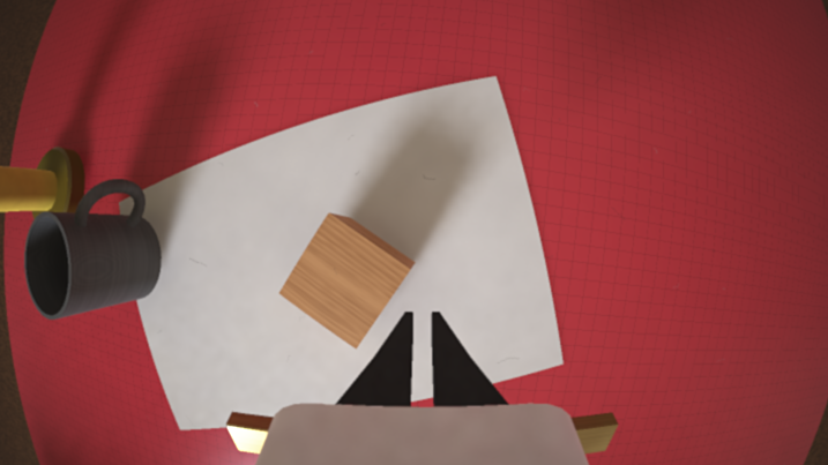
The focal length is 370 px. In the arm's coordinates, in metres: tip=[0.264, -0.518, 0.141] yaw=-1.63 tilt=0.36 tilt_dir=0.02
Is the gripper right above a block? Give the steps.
Block: at (345, 277)
Spot straight below the gripper: (426, 288)
Offset right in the image ≈ -0.043 m
Offset up in the image ≈ 0.013 m
Image right, in the arm's axes = (cos(yaw), sin(yaw)) = (cos(-1.63), sin(-1.63)) = (-0.059, -0.998)
Image up, in the arm's axes = (-sin(yaw), cos(yaw)) = (0.998, -0.059)
Move = offset right * image right + offset up * image up = -0.043 * (-0.059, -0.998) + 0.013 * (0.998, -0.059) = (0.016, 0.042) m
Target = tip + move = (0.264, -0.518) + (0.016, 0.042) = (0.280, -0.476) m
Distance to move = sqrt(0.016^2 + 0.042^2) = 0.045 m
Lined up (within 0.02 m)? 0.045 >= 0.02, so no
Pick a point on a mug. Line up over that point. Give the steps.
Mug: at (95, 255)
Spot straight below the gripper: (426, 288)
Offset right in the image ≈ -0.218 m
Offset up in the image ≈ 0.026 m
Image right, in the arm's axes = (cos(yaw), sin(yaw)) = (cos(-1.63), sin(-1.63)) = (-0.059, -0.998)
Image up, in the arm's axes = (-sin(yaw), cos(yaw)) = (0.998, -0.059)
Move = offset right * image right + offset up * image up = -0.218 * (-0.059, -0.998) + 0.026 * (0.998, -0.059) = (0.039, 0.216) m
Target = tip + move = (0.264, -0.518) + (0.039, 0.216) = (0.303, -0.302) m
Distance to move = sqrt(0.039^2 + 0.216^2) = 0.219 m
Lined up already (within 0.02 m)? 0.219 >= 0.02, so no
